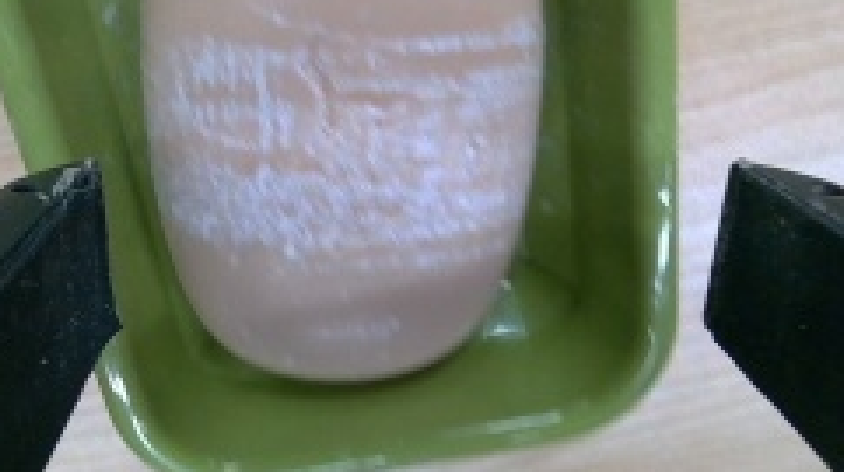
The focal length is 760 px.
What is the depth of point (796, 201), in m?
0.08
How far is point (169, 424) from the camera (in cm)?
12.5
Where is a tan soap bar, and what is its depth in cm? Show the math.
Location: (344, 12)
Edge pixels: (145, 80), (537, 80)
Apparent size = 537 - 145 = 392 px
Physical size ≈ 5.5 cm
Distance = focal length × physical size / apparent size = 760 × 5.5 / 392 = 10.7 cm
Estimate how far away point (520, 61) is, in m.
0.11
